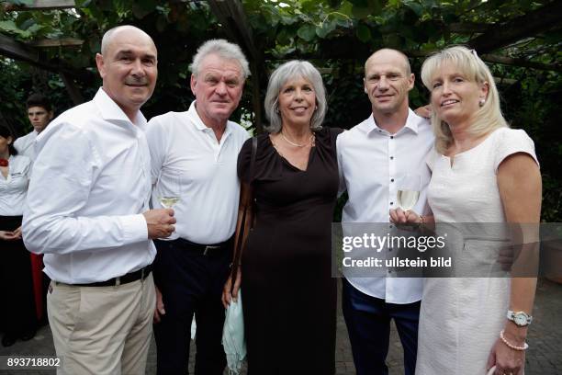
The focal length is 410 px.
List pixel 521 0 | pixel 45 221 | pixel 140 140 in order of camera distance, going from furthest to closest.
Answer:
pixel 521 0 > pixel 140 140 > pixel 45 221

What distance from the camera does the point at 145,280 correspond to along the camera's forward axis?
2.05m

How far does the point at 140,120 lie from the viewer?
7.11 ft

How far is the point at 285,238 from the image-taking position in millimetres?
2227

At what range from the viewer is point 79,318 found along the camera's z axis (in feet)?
5.89

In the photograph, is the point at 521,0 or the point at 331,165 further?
the point at 521,0

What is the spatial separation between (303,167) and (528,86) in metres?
5.89

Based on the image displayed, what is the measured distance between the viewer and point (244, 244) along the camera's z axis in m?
2.34

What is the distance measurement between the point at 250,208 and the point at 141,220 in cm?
71

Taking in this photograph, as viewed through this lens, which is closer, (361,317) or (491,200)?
(491,200)

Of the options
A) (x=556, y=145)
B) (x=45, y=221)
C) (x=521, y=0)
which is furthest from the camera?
(x=556, y=145)

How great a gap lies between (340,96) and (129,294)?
456 centimetres

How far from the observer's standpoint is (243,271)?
2.32 metres

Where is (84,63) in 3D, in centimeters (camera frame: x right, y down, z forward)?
(-218, -137, 457)

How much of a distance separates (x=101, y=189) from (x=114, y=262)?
33 cm

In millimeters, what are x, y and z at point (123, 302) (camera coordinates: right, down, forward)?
(-729, 533, 1904)

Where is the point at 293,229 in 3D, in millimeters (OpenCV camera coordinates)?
(67, 226, 2225)

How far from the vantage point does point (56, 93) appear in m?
6.88

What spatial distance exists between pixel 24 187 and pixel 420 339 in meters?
3.97

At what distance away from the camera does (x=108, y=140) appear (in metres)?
1.83

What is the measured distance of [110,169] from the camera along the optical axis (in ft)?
5.98

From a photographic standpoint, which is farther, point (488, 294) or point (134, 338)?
point (134, 338)

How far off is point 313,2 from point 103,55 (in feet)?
7.95
